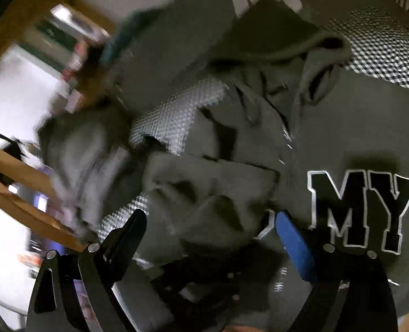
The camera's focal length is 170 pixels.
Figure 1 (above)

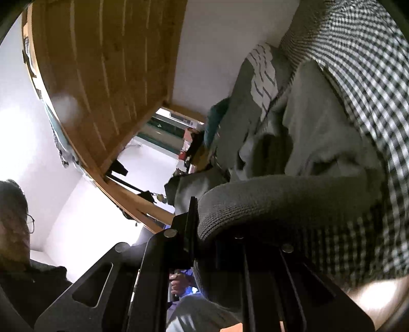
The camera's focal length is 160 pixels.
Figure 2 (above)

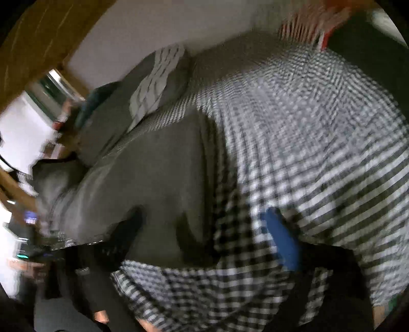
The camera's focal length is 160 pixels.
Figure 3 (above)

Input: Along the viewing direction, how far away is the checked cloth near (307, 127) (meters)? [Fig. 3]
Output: approximately 0.147 metres
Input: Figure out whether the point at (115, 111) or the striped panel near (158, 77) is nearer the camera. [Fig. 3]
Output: the striped panel near (158, 77)
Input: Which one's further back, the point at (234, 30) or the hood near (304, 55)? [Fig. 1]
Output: the point at (234, 30)
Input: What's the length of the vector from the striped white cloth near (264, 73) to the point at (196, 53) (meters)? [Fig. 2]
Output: approximately 0.941 metres
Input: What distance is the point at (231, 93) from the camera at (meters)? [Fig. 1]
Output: approximately 0.295 metres
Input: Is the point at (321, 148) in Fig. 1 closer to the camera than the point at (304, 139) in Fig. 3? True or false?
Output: false
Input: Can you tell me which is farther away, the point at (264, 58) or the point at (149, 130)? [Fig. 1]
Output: the point at (149, 130)
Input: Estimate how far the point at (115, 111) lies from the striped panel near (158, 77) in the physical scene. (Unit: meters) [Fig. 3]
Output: approximately 0.281 metres
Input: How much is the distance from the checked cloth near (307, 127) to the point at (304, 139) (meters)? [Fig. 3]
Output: approximately 0.019 metres
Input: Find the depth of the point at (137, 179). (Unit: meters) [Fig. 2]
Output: approximately 2.518 metres
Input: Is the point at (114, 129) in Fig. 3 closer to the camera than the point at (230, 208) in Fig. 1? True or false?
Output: false
